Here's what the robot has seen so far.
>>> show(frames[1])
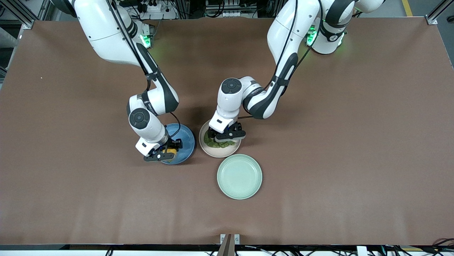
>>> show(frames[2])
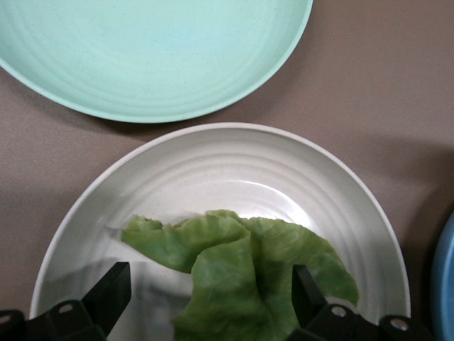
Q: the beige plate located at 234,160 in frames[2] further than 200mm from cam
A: No
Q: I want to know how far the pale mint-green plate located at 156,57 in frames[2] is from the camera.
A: Approx. 164mm
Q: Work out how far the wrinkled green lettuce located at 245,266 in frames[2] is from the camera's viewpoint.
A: Approx. 142mm
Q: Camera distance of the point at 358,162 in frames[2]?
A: Approx. 184mm
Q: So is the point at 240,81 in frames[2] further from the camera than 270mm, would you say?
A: No
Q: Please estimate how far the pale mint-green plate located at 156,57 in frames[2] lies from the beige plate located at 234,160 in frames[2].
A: Approx. 78mm
